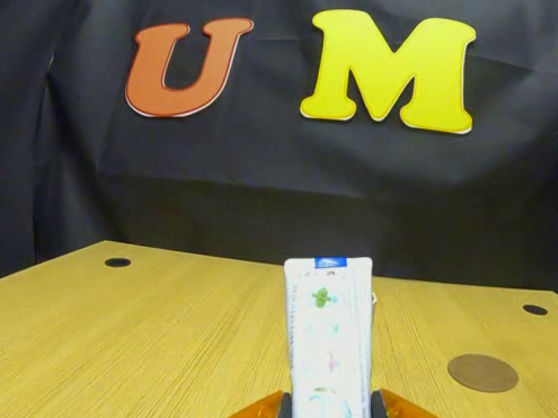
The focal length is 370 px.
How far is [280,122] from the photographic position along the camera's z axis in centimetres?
69.0

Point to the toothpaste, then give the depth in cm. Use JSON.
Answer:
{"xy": [330, 378], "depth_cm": 11.9}

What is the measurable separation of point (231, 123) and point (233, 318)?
0.45 meters

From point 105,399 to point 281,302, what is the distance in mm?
298

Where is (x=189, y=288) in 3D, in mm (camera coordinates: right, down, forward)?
(-136, 132, 518)

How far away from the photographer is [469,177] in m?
0.62

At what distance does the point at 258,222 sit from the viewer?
697 millimetres

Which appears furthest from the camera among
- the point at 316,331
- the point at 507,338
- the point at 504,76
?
the point at 504,76

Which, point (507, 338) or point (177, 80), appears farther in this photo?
point (177, 80)

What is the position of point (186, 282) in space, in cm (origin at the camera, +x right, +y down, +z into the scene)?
(-14.9, 12.7, 54.9)

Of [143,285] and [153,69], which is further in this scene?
[153,69]

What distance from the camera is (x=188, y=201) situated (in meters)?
0.72

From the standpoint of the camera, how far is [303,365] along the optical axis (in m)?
0.12

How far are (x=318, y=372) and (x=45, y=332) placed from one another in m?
0.37

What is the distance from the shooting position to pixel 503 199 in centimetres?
61.3

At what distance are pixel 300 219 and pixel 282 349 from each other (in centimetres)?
35.6

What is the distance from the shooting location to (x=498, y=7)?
58.9cm

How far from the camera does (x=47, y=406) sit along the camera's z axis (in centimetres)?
21.2
